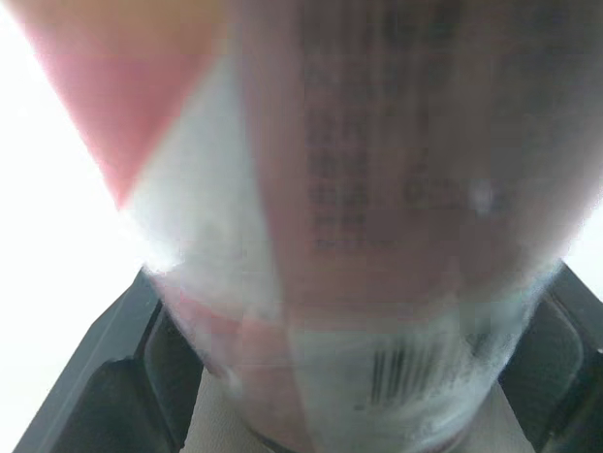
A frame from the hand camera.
Query: If I drew a straight line from the point at (261,261) to the point at (146,316), how long would it be? Answer in centimeters.
Result: approximately 2.5 cm
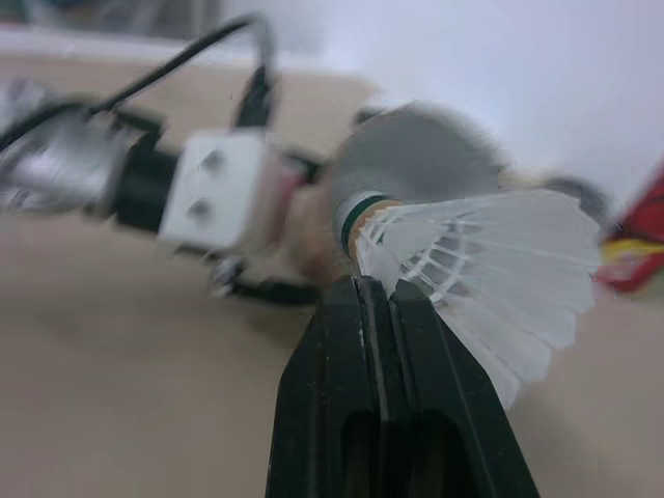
Query: If I drew a straight line from the point at (515,325) to the point at (168,215), how long would it be? Answer in centimeters.
Result: approximately 14.3 cm
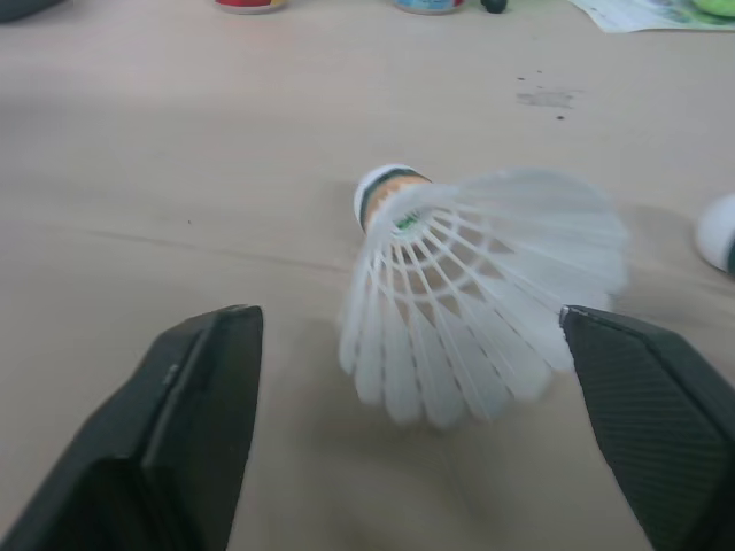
Query: If I drew a straight line from the point at (118,248) to the point at (184,233), how long would it be? Answer in centimeters.
Result: approximately 2.1 cm
